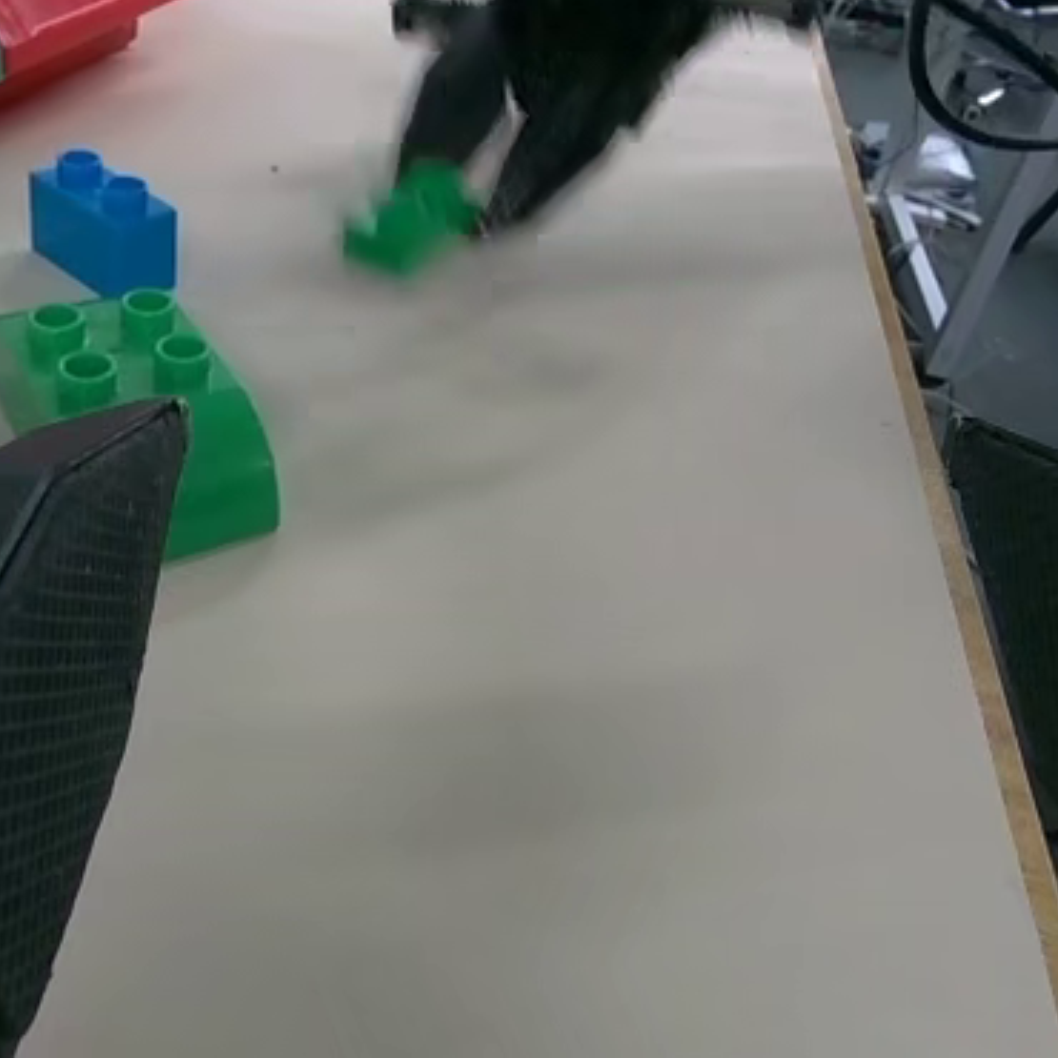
Prompt: If the camera image is displayed rotated a half-turn, which side, left or right, would the blue block located at (101, 227) be on relative to the green block located at (424, 215)?
A. left
B. right
Response: B

Prompt: If this shot were displayed unmirrored, unlike a selfie preview, is the green block located at (424, 215) on the left or right of the blue block located at (101, 227)?
A. right
B. left
Response: A

